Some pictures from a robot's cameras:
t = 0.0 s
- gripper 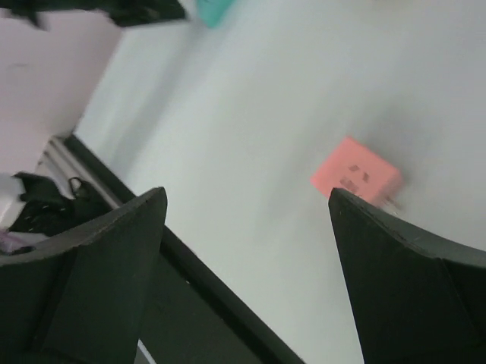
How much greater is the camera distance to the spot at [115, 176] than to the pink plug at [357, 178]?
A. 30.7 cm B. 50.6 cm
A.

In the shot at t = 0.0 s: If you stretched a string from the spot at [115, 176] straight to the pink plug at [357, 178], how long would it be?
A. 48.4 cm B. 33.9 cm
A.

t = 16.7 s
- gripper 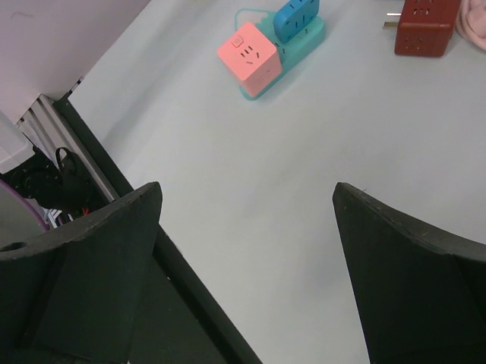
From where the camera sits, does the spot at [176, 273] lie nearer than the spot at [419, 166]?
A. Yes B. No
B.

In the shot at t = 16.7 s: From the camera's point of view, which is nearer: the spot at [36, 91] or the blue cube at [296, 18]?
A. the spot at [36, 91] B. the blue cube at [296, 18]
B.

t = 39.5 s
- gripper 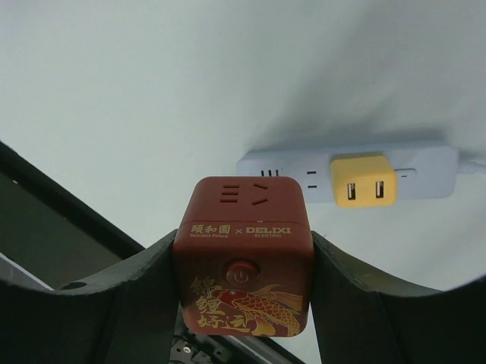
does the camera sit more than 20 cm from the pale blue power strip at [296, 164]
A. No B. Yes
B.

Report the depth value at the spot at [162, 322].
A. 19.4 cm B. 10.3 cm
B.

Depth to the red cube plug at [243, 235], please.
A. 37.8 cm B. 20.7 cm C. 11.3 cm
C.

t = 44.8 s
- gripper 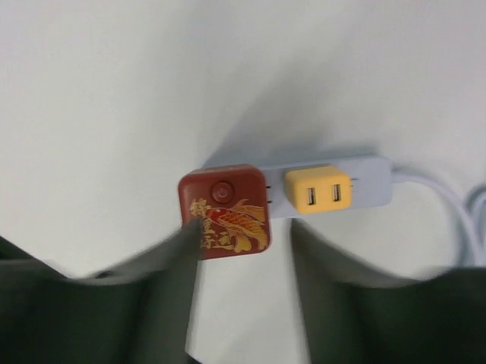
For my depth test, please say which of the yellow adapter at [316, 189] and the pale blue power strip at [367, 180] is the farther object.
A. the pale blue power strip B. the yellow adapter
A.

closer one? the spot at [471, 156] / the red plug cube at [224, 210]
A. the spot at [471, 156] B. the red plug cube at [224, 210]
B.

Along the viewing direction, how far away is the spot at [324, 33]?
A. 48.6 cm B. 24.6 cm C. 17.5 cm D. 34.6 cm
B.

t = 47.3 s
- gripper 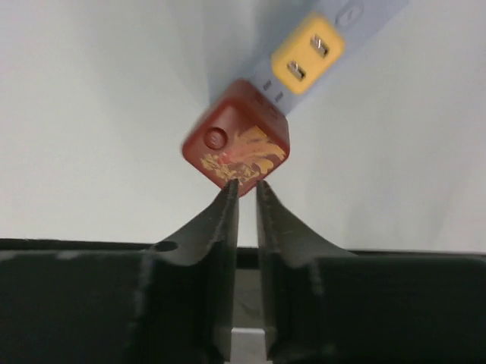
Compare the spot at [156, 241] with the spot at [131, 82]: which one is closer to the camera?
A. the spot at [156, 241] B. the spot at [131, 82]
B.

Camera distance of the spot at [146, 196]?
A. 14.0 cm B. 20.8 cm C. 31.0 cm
C.

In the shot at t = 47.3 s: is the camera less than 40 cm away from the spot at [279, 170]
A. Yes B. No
A.

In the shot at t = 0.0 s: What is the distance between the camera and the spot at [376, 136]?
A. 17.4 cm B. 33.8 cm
B.

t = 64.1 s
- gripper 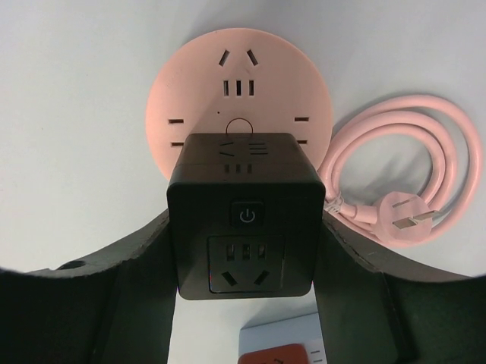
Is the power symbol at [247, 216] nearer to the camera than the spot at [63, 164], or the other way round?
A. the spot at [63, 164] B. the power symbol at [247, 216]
B.

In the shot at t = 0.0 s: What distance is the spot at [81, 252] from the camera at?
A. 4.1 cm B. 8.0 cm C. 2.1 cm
B.

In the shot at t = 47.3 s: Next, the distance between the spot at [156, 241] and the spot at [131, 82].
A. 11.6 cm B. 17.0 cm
B.

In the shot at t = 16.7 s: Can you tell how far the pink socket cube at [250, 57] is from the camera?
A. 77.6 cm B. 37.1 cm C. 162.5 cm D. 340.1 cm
B.

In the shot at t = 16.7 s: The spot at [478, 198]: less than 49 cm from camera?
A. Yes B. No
A.

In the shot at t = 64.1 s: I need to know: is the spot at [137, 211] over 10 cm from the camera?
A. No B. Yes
B.

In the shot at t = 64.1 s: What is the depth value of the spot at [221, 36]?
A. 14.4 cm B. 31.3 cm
A.

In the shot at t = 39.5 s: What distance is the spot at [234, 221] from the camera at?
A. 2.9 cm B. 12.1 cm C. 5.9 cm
B.

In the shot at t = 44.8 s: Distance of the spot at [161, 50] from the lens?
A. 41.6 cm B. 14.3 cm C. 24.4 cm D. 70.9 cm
C.

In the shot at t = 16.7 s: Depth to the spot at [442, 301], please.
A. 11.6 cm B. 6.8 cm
B.

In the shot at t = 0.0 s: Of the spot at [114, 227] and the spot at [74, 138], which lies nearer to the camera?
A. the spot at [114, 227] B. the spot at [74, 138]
A.

